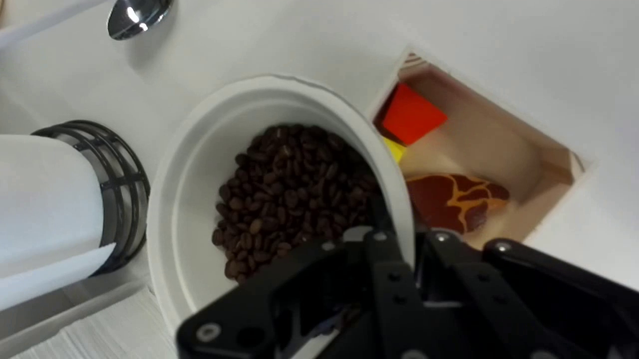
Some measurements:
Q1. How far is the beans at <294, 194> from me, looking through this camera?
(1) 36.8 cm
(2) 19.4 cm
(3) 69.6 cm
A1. 2

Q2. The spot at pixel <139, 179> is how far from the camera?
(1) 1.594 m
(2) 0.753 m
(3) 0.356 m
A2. 3

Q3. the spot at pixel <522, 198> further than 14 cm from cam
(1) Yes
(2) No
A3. 1

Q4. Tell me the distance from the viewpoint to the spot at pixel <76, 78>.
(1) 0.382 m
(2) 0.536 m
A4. 1

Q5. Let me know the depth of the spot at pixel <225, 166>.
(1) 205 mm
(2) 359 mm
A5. 1

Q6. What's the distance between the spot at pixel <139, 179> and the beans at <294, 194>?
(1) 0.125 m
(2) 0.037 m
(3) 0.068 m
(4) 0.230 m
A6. 4

